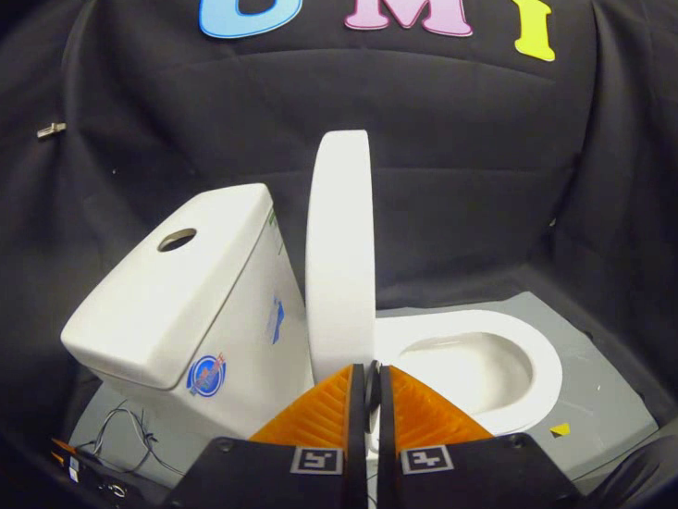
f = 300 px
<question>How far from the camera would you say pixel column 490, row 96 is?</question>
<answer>680mm</answer>
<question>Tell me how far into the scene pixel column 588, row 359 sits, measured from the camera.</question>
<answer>824mm</answer>
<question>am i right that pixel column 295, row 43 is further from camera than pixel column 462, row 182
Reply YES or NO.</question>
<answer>NO</answer>
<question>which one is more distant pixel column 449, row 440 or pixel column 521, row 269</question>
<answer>pixel column 521, row 269</answer>
